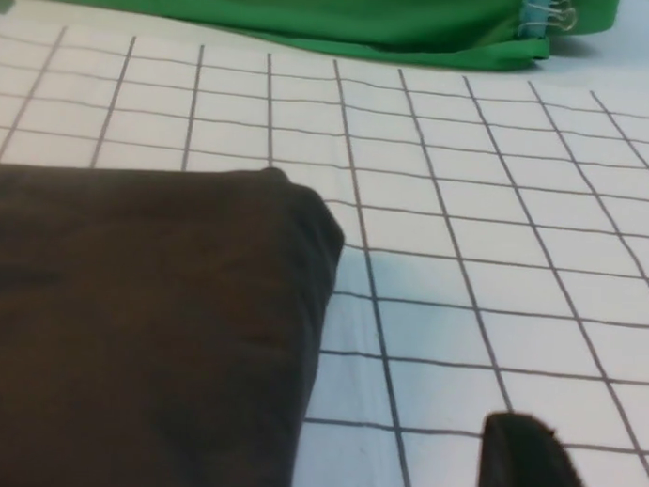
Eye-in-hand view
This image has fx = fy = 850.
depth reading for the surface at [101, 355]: 11.0 inches
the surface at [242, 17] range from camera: 24.8 inches
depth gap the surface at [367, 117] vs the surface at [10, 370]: 11.0 inches
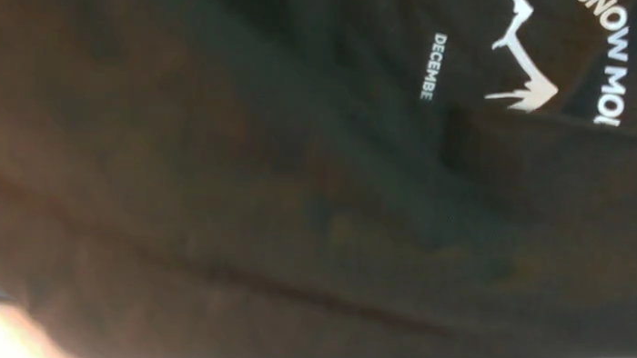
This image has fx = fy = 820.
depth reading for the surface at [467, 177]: 11.6 inches
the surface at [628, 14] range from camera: 12.0 inches
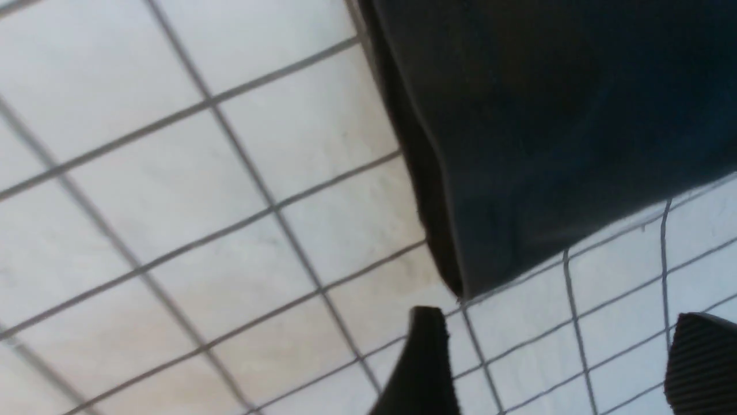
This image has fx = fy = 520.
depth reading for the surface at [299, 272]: 7.3 inches
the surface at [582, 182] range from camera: 6.2 inches
